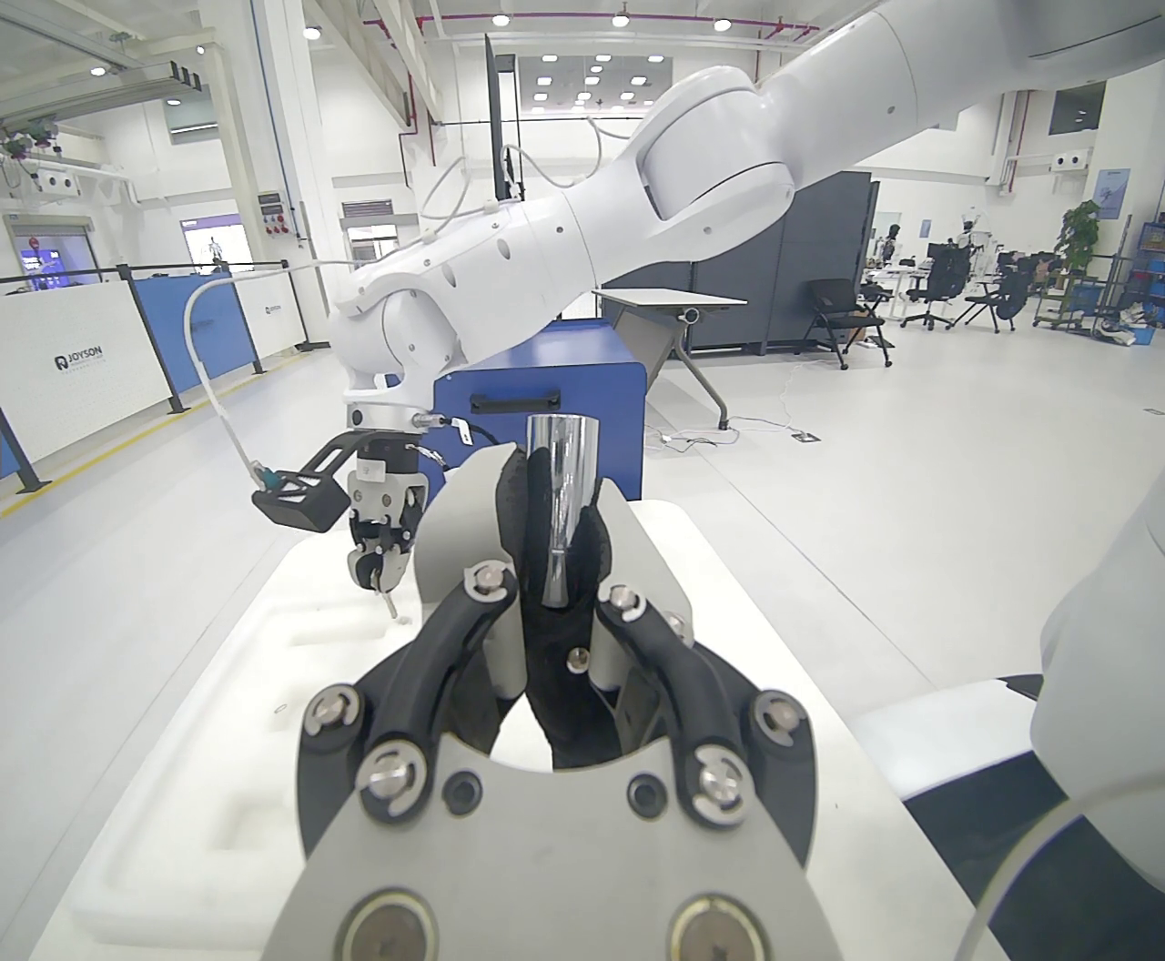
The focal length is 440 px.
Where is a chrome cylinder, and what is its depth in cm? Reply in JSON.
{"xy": [560, 441], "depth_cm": 11.3}
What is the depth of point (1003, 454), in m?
2.193
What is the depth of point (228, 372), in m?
4.646
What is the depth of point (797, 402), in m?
3.053
